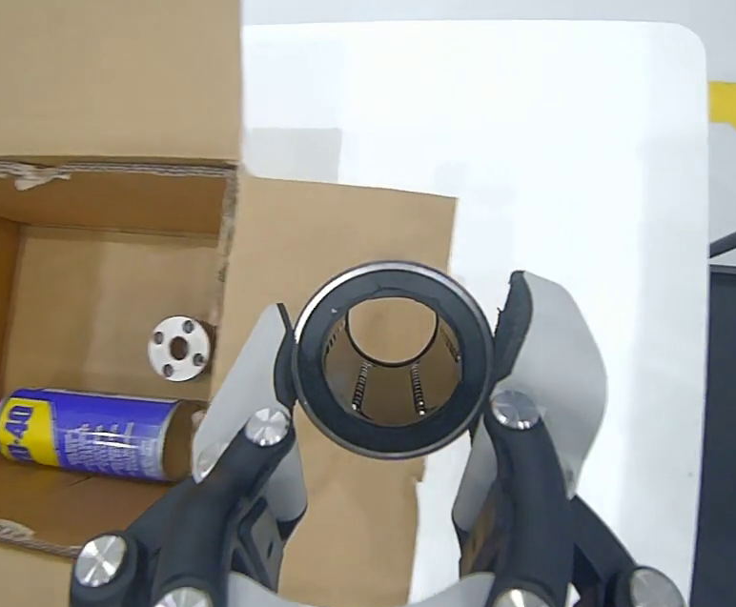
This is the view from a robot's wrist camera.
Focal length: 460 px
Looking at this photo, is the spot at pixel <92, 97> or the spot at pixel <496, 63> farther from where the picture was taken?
spot at pixel <496, 63>

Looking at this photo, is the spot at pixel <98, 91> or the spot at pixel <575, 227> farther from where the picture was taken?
spot at pixel <575, 227>

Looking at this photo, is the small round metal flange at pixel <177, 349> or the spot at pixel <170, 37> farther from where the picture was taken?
small round metal flange at pixel <177, 349>

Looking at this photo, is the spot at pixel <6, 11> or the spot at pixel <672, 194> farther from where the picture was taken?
spot at pixel <672, 194>

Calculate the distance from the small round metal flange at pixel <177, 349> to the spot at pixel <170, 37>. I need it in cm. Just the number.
24.7

